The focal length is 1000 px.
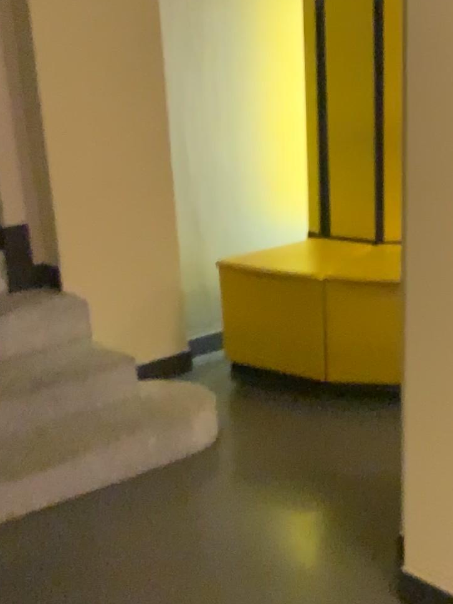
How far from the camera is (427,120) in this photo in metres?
2.10

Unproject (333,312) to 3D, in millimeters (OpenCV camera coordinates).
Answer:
(411, 39, 3821)

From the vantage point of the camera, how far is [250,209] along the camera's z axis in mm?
4612

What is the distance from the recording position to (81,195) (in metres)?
3.92

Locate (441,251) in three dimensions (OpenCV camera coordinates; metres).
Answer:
(0.46, -0.11, 2.14)

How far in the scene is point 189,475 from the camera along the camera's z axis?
3282 millimetres

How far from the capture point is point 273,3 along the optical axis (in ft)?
14.3

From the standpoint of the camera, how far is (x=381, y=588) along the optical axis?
2526 mm

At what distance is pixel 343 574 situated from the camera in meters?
2.61

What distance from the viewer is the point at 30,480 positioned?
10.1 feet

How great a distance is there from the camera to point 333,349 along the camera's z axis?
387 centimetres

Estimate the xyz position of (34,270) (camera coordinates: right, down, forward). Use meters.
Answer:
(-0.74, -0.12, 3.97)
